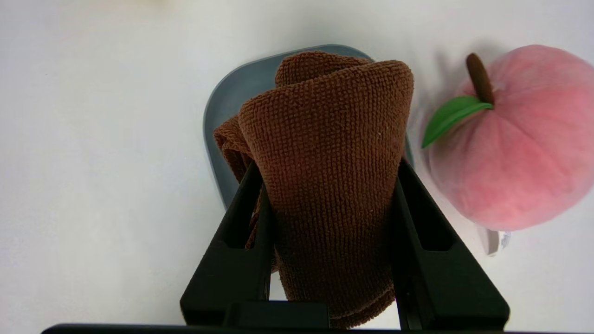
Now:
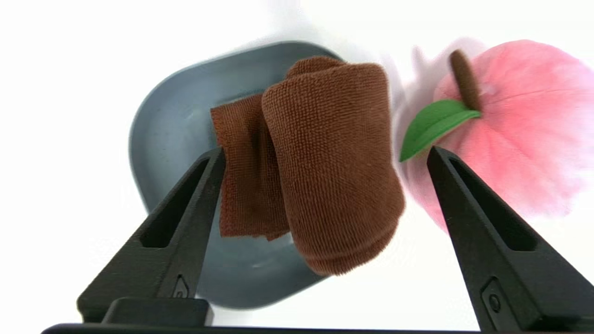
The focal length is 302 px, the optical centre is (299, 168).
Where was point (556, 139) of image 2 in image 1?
[557, 124]
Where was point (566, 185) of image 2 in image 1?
[567, 164]
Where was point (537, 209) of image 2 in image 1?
[541, 184]
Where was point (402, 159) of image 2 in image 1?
[424, 146]
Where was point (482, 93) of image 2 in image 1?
[495, 89]
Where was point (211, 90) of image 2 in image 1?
[266, 83]
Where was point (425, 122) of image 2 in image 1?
[444, 113]
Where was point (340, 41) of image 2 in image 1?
[372, 48]
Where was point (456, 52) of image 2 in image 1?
[472, 55]
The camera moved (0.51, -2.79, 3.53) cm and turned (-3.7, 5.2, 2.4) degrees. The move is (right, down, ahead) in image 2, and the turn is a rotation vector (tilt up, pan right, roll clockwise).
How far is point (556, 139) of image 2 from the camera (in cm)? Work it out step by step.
In image 1: (557, 124)
Lens distortion: small
With the camera's turn undone = (557, 124) rotated by (3.7, -5.2, -2.4) degrees = (513, 98)
Shift in x = 513 − 556 = -43 px
Pixels from centre = 513 − 299 = 214 px
Depth = (focal length × move right − pixels from centre × move ahead) / shift = (302 × 0.51 − 214 × 3.53) / (-43) = (154.02 − 755.42) / (-43) = -601.4 / (-43) = 14.0 cm
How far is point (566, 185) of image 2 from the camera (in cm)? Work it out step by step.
In image 1: (567, 164)
Lens distortion: small
With the camera's turn undone = (567, 164) rotated by (3.7, -5.2, -2.4) degrees = (522, 135)
Shift in y = 135 − 185 = -50 px
Pixels from centre = 135 − 168 = -33 px
Depth = (focal length × move down − pixels from centre × move ahead) / shift = (302 × (-2.79) − (-33) × 3.53) / (-50) = (-842.58 − (-116.49)) / (-50) = -726.09 / (-50) = 14.5 cm
